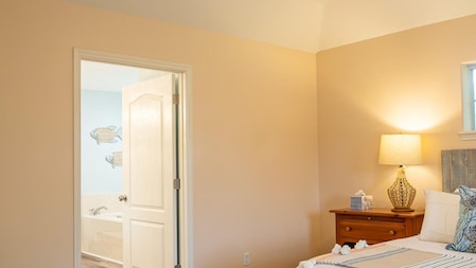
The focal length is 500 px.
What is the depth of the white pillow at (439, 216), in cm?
357.2
